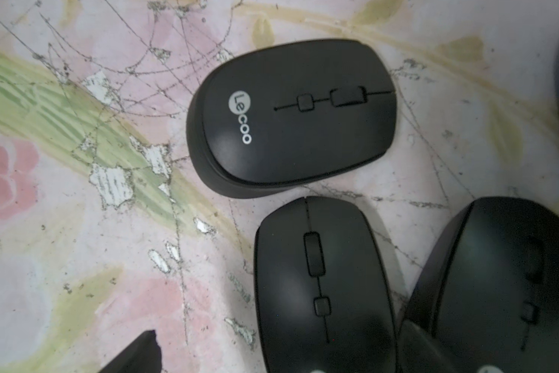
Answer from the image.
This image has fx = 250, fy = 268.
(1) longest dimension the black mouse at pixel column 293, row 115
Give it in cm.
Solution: approx. 9.3 centimeters
